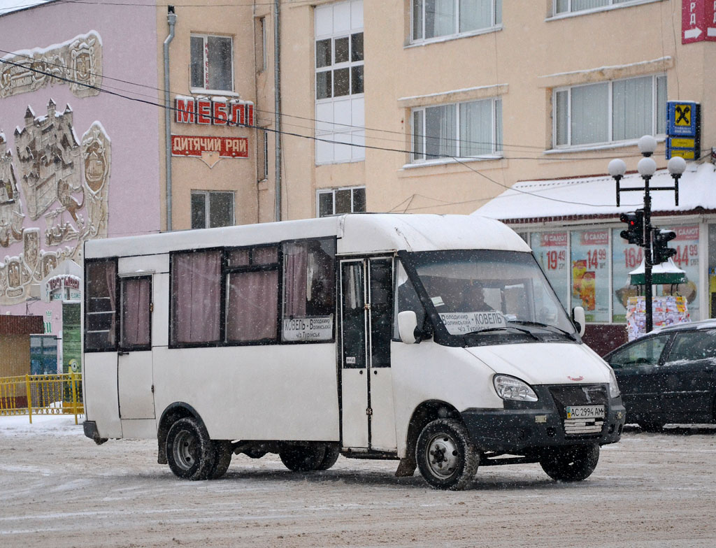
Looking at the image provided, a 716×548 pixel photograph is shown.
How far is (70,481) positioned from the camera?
1511cm

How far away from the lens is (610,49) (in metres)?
30.1

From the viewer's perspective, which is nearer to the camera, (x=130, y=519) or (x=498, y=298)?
(x=130, y=519)

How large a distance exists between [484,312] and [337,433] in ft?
6.11

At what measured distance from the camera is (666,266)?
84.0ft

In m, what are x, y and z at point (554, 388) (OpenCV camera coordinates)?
(1.74, 1.02, 12.23)

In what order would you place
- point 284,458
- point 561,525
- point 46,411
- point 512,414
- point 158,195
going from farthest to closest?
point 158,195, point 46,411, point 284,458, point 512,414, point 561,525

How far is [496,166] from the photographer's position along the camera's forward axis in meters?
32.7

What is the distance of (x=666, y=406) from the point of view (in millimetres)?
19250

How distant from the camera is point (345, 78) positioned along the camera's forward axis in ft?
123

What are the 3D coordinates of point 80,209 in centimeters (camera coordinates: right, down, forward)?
(-861, -200, 4281)

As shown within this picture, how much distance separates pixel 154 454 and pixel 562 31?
16.2 metres

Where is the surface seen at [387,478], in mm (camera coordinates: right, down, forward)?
(307, 2112, 14266)

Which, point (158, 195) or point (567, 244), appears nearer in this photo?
point (567, 244)

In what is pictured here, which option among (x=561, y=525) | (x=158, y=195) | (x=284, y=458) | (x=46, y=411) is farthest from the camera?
(x=158, y=195)

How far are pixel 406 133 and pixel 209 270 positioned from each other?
802 inches

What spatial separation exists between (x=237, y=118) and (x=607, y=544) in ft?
105

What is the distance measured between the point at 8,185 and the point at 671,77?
25267mm

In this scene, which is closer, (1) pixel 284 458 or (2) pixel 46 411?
(1) pixel 284 458

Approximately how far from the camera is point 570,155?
1217 inches

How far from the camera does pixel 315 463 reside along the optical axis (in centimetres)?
1542

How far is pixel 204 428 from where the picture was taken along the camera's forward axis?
14719mm

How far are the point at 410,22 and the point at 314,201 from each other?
6144mm
